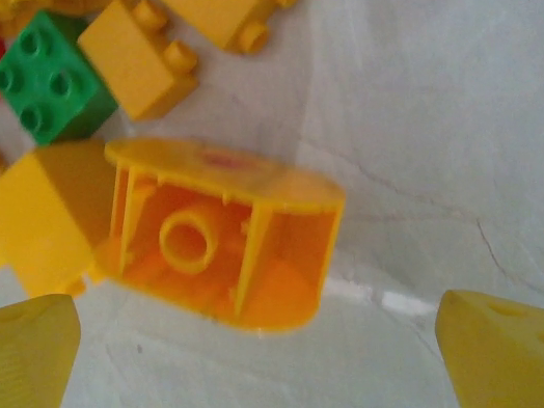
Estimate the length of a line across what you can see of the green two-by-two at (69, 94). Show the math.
Real span ≈ 3.7 cm
Edges: (22, 30), (96, 130)
Span in pixels = √((96 - 22)² + (130 - 30)²) = 124 px
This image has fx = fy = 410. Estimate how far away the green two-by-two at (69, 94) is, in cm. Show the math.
Depth = focal length × real span / span in pixels = 410 × 3.7 / 124 = 12.2 cm
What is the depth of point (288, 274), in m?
0.115
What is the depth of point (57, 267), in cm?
11.8
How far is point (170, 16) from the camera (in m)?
0.127
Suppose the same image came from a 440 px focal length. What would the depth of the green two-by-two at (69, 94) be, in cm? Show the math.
Depth = focal length × real span / span in pixels = 440 × 3.7 / 124 = 13.1 cm
